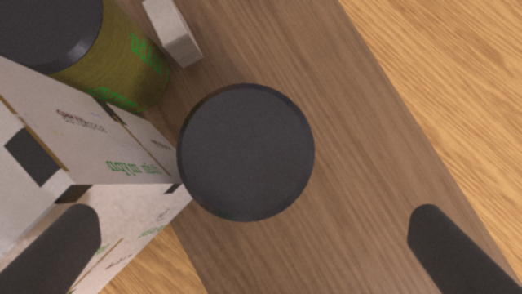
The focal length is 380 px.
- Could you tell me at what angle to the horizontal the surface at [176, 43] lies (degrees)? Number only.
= 89
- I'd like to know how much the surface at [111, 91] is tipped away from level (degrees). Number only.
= 90
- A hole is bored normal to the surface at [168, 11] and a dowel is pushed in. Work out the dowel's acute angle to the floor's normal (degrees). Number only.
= 0
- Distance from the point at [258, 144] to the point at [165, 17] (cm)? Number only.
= 13
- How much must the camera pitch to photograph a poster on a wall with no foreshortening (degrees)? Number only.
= 83
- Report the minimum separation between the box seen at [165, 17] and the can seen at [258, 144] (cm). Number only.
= 6
